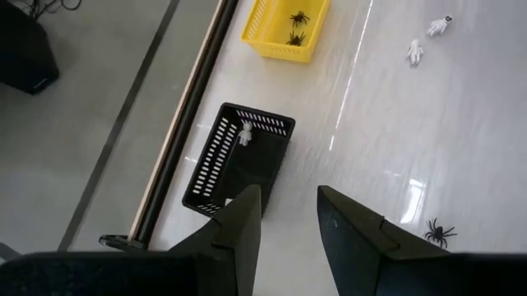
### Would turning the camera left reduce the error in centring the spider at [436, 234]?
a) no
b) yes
a)

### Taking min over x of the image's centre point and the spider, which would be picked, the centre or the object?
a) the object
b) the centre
b)

